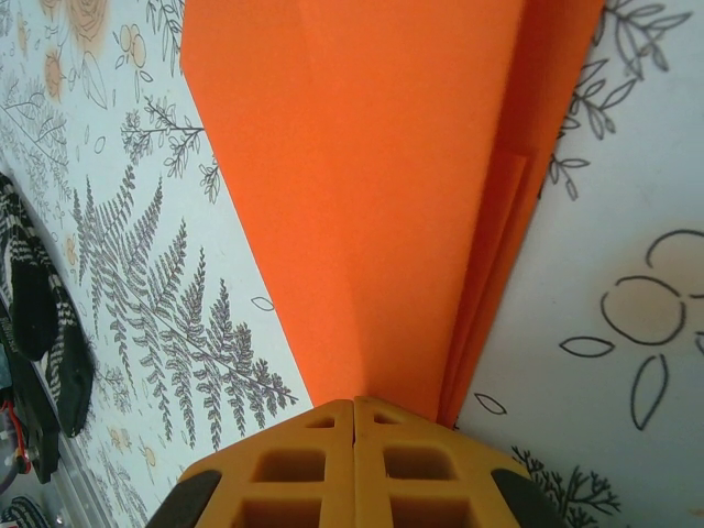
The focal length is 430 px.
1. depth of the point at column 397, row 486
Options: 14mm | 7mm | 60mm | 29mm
60mm
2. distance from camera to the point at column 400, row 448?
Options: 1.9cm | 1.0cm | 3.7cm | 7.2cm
7.2cm
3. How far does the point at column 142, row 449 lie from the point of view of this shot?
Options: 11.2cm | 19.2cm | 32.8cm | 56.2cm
19.2cm
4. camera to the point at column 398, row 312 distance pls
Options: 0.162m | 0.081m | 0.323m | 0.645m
0.081m
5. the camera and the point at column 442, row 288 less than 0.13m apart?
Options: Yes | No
Yes
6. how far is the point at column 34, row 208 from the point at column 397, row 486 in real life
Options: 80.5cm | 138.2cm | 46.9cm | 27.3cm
27.3cm
